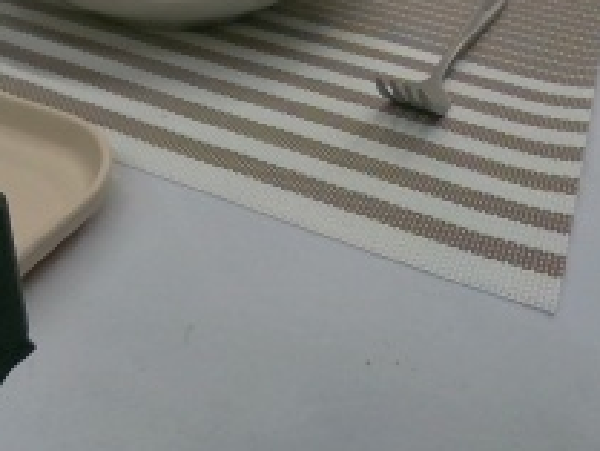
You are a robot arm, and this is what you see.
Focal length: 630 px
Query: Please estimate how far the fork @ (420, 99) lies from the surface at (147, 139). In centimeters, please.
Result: about 10.1cm
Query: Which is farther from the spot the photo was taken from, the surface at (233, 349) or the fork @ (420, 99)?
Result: the fork @ (420, 99)
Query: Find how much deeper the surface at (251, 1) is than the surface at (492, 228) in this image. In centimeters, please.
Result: about 7.4cm
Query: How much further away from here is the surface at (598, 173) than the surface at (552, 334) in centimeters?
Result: about 6.3cm
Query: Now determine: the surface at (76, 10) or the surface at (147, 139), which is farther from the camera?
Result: the surface at (76, 10)
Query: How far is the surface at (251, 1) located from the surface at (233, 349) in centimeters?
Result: about 17.8cm
